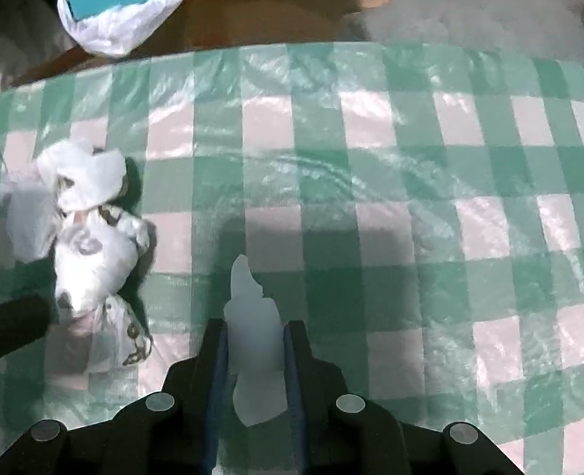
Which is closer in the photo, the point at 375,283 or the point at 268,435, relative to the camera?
the point at 268,435

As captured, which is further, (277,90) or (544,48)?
(544,48)

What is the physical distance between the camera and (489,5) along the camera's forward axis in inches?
31.63

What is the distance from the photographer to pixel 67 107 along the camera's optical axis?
215 millimetres

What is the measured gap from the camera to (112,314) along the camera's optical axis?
0.16 meters

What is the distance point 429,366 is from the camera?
0.17 m

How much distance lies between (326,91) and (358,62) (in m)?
0.03

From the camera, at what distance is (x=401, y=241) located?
0.20 meters

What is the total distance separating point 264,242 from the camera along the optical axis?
0.648ft

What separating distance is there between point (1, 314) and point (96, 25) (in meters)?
0.38

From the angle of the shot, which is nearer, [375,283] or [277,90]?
[375,283]

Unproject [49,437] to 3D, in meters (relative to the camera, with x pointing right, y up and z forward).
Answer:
(-0.048, -0.041, 0.056)

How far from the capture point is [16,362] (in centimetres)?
16.8

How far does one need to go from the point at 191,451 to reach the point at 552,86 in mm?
297

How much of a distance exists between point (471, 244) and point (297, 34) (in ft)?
1.27

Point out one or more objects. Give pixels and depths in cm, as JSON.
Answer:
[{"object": "checked cloth", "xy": [453, 223], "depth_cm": 19.7}, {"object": "white plastic scrap", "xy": [250, 326], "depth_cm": 12.4}]

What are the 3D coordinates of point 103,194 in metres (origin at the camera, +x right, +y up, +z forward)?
(-0.094, 0.022, 0.171)

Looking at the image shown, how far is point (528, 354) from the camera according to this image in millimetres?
171
